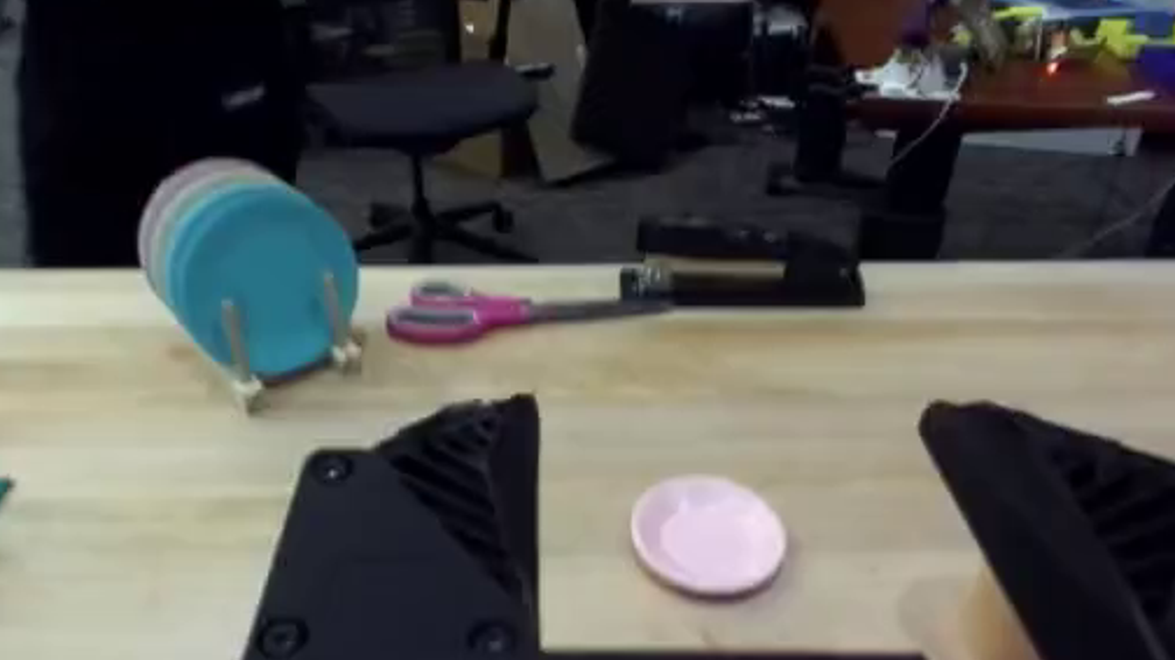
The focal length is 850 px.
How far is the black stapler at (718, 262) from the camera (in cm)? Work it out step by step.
True size: about 16.2 cm
Edge pixels: (642, 262), (856, 262)
Size in pixels = 856 - 642 = 214 px
Distance = focal length * true size / size in pixels = 850 * 16.2 / 214 = 64.3 cm
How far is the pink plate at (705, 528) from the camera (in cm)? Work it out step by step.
True size: about 7.8 cm
Edge pixels: (632, 536), (784, 536)
Size in pixels = 784 - 632 = 152 px
Distance = focal length * true size / size in pixels = 850 * 7.8 / 152 = 43.6 cm
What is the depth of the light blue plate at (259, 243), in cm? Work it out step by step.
True size: about 12.0 cm
Edge pixels: (195, 210), (330, 345)
Size in pixels = sqrt((330 - 195)^2 + (345 - 210)^2) = 191 px
Distance = focal length * true size / size in pixels = 850 * 12.0 / 191 = 53.4 cm
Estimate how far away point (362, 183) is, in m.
3.009
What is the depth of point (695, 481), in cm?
47.0
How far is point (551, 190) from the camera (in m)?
2.993
